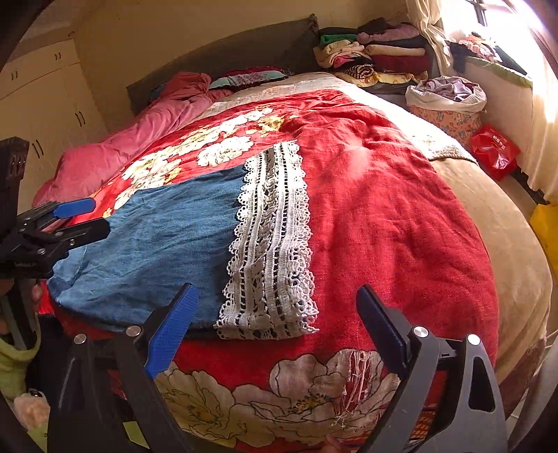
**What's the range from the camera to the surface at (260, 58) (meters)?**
It's roughly 1.491 meters from the lens.

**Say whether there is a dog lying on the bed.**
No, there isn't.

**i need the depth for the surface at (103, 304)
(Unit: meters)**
Roughly 0.174 meters.

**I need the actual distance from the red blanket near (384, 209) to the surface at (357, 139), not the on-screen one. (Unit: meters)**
roughly 0.153 meters

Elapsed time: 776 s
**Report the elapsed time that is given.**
776 s

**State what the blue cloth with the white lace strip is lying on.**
The blue cloth is lying on a red floral blanket on the bed.

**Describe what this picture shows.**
A bedroom with a bed covered by a red floral blanket, a blue cloth with white lace trim laid out on it, piles of folded clothes at the back, and dark gripper jaws in the foreground.

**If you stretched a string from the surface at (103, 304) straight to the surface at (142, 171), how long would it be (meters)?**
It's about 0.365 meters.

